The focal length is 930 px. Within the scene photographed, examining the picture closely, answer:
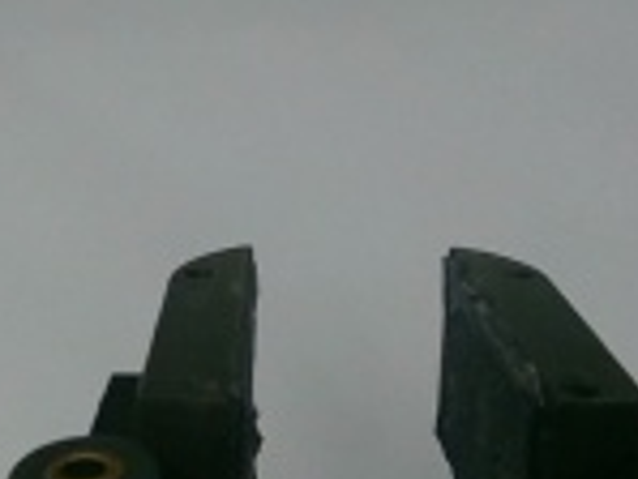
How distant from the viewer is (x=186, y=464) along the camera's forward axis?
7.5 centimetres

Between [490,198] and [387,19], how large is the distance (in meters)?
0.066

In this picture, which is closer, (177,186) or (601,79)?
(177,186)

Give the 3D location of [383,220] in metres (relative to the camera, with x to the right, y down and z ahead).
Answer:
(0.014, -0.004, 0.204)

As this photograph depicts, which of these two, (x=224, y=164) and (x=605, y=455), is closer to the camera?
(x=605, y=455)

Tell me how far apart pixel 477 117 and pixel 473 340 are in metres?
0.140

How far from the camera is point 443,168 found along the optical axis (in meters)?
0.213

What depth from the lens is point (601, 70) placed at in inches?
9.24

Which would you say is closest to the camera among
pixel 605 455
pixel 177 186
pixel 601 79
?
pixel 605 455

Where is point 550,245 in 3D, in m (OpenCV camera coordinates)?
(0.049, 0.002, 0.200)

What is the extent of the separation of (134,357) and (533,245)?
0.283 feet

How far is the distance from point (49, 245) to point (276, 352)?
56mm

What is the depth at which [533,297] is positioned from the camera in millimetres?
93

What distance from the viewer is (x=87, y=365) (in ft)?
0.589

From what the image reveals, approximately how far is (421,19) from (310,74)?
0.119 feet

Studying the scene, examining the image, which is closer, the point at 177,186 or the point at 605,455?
the point at 605,455

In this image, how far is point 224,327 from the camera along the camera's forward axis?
0.086m

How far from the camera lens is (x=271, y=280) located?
0.193m

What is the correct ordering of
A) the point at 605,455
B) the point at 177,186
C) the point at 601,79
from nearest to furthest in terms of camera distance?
the point at 605,455
the point at 177,186
the point at 601,79

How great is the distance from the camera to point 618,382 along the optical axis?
3.04 inches

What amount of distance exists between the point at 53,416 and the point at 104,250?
0.132 feet

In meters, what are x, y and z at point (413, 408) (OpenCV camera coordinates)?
(0.017, 0.032, 0.174)

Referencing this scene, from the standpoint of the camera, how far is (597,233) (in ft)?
0.662
